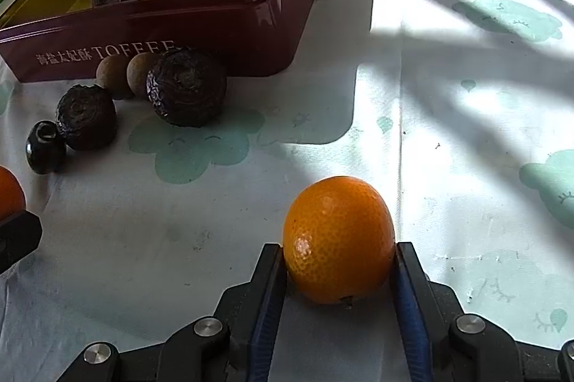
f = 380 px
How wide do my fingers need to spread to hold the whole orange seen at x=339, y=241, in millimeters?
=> 33
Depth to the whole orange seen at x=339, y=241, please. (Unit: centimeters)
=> 10.1
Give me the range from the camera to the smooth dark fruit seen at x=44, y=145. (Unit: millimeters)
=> 146
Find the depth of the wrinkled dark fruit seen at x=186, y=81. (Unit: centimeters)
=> 15.6
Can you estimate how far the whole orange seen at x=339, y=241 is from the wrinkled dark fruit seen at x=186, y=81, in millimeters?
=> 104
